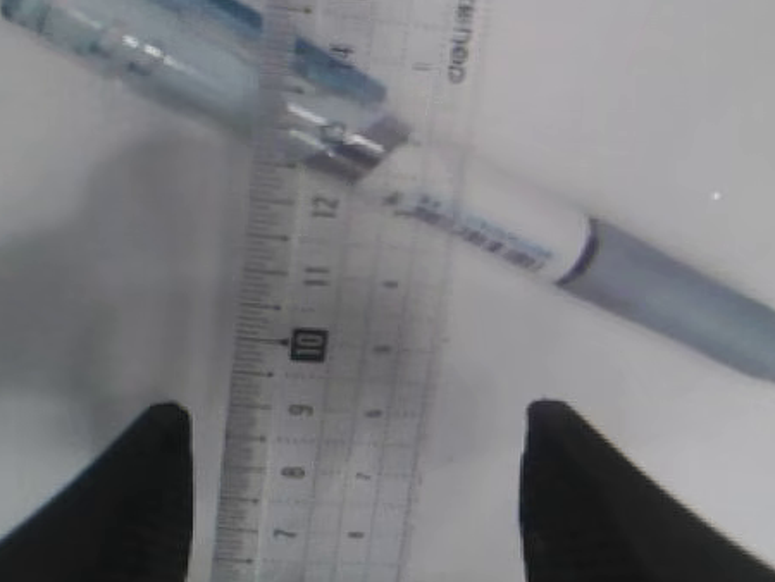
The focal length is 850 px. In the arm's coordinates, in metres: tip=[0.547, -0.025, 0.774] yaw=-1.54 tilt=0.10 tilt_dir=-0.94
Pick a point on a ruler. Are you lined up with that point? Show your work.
Ruler: at (352, 303)
Spot straight below the gripper: (352, 425)
Offset right in the picture ≈ 0.000 m
Offset up in the picture ≈ 0.020 m
Picture right, in the arm's axes = (cos(yaw), sin(yaw)) = (cos(-1.54), sin(-1.54)) = (0.031, -1.000)
Picture up, in the arm's axes = (-sin(yaw), cos(yaw)) = (1.000, 0.031)
Move = offset right * picture right + offset up * picture up = 0.000 * (0.031, -1.000) + 0.020 * (1.000, 0.031) = (0.020, 0.001) m
Goal = tip + move = (0.547, -0.025) + (0.020, 0.001) = (0.567, -0.024) m
Distance to move = sqrt(0.020^2 + 0.001^2) = 0.02002 m
Lined up (within 0.02 m)? 0.02002 >= 0.02, so no
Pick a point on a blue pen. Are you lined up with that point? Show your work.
Blue pen: at (378, 166)
Spot straight below the gripper: (352, 425)
Offset right in the picture ≈ 0.003 m
Offset up in the picture ≈ 0.041 m
Picture right, in the arm's axes = (cos(yaw), sin(yaw)) = (cos(-1.54), sin(-1.54)) = (0.031, -1.000)
Picture up, in the arm's axes = (-sin(yaw), cos(yaw)) = (1.000, 0.031)
Move = offset right * picture right + offset up * picture up = 0.003 * (0.031, -1.000) + 0.041 * (1.000, 0.031) = (0.041, -0.002) m
Goal = tip + move = (0.547, -0.025) + (0.041, -0.002) = (0.588, -0.027) m
Distance to move = sqrt(0.041^2 + (-0.002)^2) = 0.041 m
Lined up (within 0.02 m)? 0.041 >= 0.02, so no
